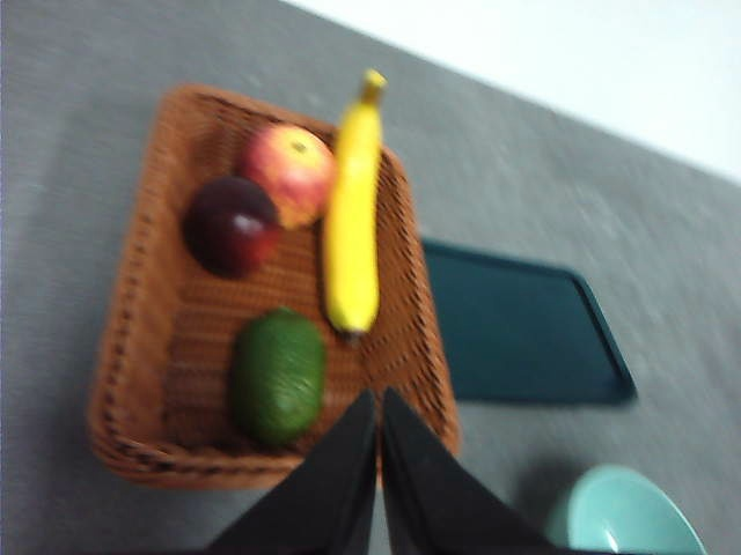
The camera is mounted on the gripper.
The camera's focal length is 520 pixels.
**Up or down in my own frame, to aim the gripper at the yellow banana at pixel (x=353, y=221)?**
To aim directly at the yellow banana at pixel (x=353, y=221), the end effector must shift, in its own frame, down.

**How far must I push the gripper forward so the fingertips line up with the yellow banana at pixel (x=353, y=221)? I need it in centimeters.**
The forward distance from the fingertips along the tool axis to the yellow banana at pixel (x=353, y=221) is 28.1 centimeters.

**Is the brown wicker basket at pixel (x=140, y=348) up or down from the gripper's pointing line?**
For pointing at the brown wicker basket at pixel (x=140, y=348), the required vertical shift in the end effector's frame is down.

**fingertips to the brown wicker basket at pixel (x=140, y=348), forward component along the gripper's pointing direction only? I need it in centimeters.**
The gripper's remaining advance to be level with the brown wicker basket at pixel (x=140, y=348) is 13.5 centimeters.

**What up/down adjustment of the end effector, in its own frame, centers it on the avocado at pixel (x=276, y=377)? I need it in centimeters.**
For the arm to point straight at the avocado at pixel (x=276, y=377), its up/down shift in the gripper's frame is 8.0 centimeters down.

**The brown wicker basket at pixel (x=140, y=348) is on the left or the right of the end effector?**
The side of the gripper that the brown wicker basket at pixel (x=140, y=348) is on is the left.

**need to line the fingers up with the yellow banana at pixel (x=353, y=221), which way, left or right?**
The lateral correction needed for the yellow banana at pixel (x=353, y=221) is to the left.

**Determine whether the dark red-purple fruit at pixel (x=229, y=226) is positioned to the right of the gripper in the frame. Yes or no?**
No

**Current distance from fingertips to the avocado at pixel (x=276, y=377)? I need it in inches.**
The avocado at pixel (x=276, y=377) sits 6.9 inches from the gripper's fingertips.

